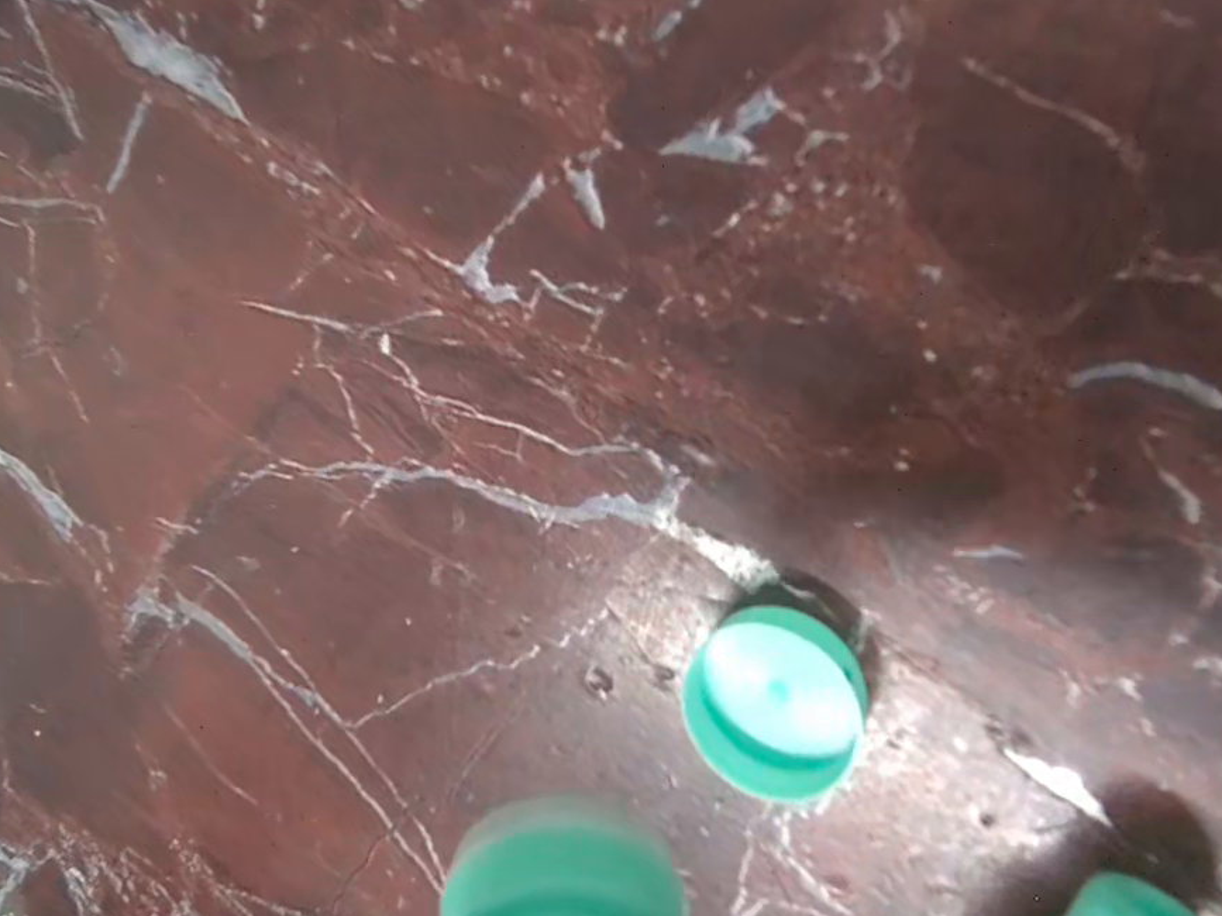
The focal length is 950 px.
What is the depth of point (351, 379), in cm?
16.9
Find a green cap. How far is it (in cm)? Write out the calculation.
Pixel: (774, 681)
Endpoints: (695, 658), (859, 748)
Size in the image = √((859 - 695)² + (748 - 658)²) = 187 px
Real size ≈ 2.6 cm
Distance from the camera = focal length × real size / size in the image = 950 × 2.6 / 187 = 13.2 cm
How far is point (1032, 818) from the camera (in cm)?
13.1
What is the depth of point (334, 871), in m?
0.204
